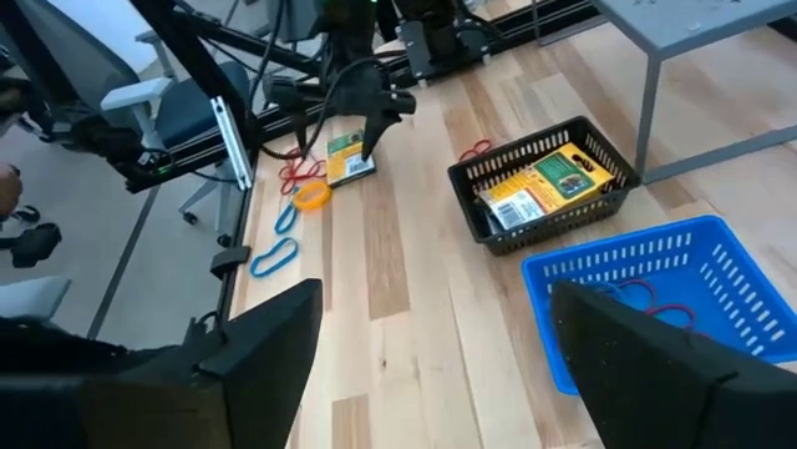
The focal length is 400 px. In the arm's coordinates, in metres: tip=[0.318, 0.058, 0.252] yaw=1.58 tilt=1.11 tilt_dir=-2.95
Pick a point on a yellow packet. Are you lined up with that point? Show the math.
Yellow packet: pixel (546, 183)
Spot straight below the gripper: below the picture
Error right in the picture ≈ 0.066 m
Error up in the picture ≈ 0.246 m
Picture right, in the arm's axes = (cos(yaw), sin(yaw)) = (cos(1.58), sin(1.58)) = (-0.009, 1.000)
Picture up, in the arm's axes = (-sin(yaw), cos(yaw)) = (-1.000, -0.009)
Move = error right * picture right + error up * picture up = 0.066 * (-0.009, 1.000) + 0.246 * (-1.000, -0.009) = (-0.247, 0.064) m
Target = tip + move = (0.318, 0.058) + (-0.247, 0.064) = (0.071, 0.122) m
Length of the move = sqrt((-0.247)^2 + 0.064^2) = 0.255 m
Lined up (within 0.02 m)? 0.255 >= 0.02, so no
